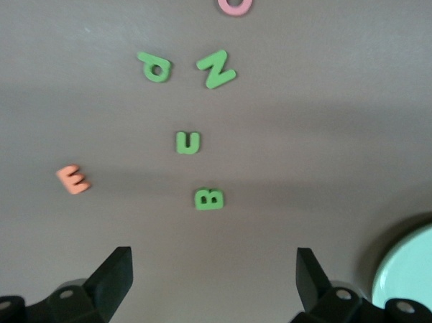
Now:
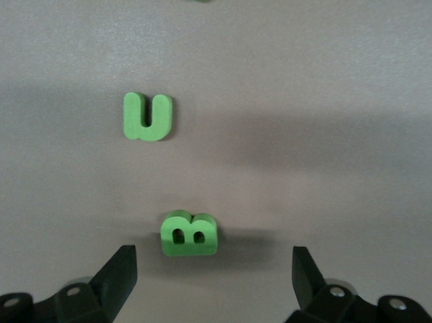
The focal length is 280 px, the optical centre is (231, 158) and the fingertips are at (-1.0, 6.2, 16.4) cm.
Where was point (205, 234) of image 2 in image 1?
[217, 198]
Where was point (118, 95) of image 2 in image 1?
[172, 132]
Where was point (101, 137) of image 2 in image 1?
[164, 153]
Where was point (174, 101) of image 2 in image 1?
[200, 135]
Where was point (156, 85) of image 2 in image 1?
[191, 127]
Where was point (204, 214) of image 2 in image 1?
[216, 188]
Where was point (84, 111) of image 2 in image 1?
[155, 140]
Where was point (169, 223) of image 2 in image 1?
[199, 193]
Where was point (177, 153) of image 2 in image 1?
[203, 159]
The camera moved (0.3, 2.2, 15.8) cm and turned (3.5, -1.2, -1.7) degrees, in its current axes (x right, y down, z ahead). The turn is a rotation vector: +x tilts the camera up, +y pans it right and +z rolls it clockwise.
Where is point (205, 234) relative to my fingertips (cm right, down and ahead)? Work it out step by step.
In image 1: (217, 198)
Lens distortion: small
Corrected for the turn = (217, 198) rotated by (-3.5, 1.2, 1.7) degrees = (221, 215)
Disparity in y = 215 − 234 = -19 px
Pixels from centre = 215 − 158 = 57 px
Depth = (focal length × move down − pixels from centre × move ahead) / disparity = (280 × 2.2 − 57 × 15.8) / (-19) = (616 − 900.6) / (-19) = -284.6 / (-19) = 15.0 cm
Right of the camera = (x − centre x) × depth / focal length = (205 − 231) × 15.0 / 280 = -1.4 cm
Down from the camera = (y − centre y) × depth / focal length = (234 − 158) × 15.0 / 280 = 4.1 cm
From the fingertips = (right, down, depth) − fingertips = (-1.4, 4.1, 15.0) − (-1.0, 6.2, 16.4) = (-0.4, -2.1, -1.4) cm
Between the fingers? no
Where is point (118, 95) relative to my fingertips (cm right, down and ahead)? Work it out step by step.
In image 1: (172, 132)
Lens distortion: small
Corrected for the turn = (172, 132) rotated by (-3.5, 1.2, 1.7) degrees = (179, 148)
Disparity in x = 179 − 118 = 61 px
Pixels from centre = 179 − 231 = -52 px
Depth = (focal length × move right − pixels from centre × move ahead) / disparity = (280 × 0.3 − (-52) × 15.8) / 61 = (84 − (-821.6)) / 61 = 905.6 / 61 = 14.8 cm
Right of the camera = (x − centre x) × depth / focal length = (118 − 231) × 14.8 / 280 = -6.0 cm
Down from the camera = (y − centre y) × depth / focal length = (95 − 158) × 14.8 / 280 = -3.3 cm
From the fingertips = (right, down, depth) − fingertips = (-6.0, -3.3, 14.8) − (-1.0, 6.2, 16.4) = (-5.0, -9.5, -1.6) cm
Between the fingers? no
